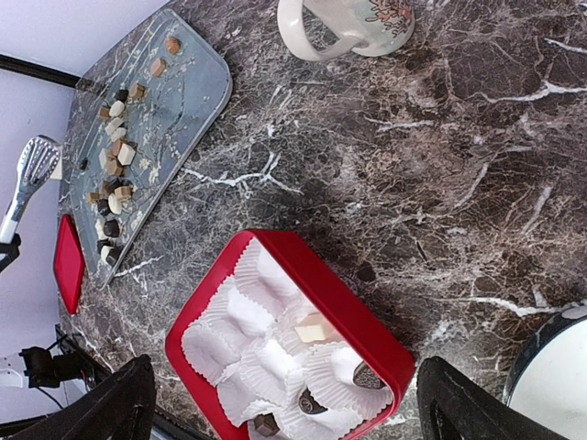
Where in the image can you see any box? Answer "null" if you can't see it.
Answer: (367,321)
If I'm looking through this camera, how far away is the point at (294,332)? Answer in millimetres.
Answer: Somewhere near 252 mm.
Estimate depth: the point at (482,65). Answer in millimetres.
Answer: Approximately 200 mm.
